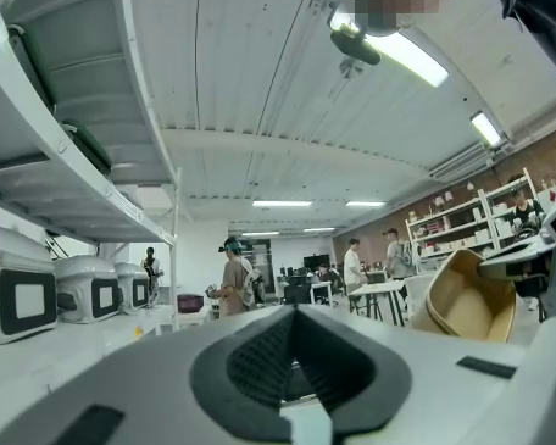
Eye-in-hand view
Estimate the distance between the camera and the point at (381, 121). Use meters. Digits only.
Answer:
2.03
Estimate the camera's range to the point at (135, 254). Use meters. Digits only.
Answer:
3.98
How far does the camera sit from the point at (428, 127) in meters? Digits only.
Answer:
2.06
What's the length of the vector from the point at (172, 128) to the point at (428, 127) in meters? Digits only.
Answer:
3.55
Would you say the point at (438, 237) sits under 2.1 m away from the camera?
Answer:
No.
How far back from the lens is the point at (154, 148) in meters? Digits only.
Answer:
0.83
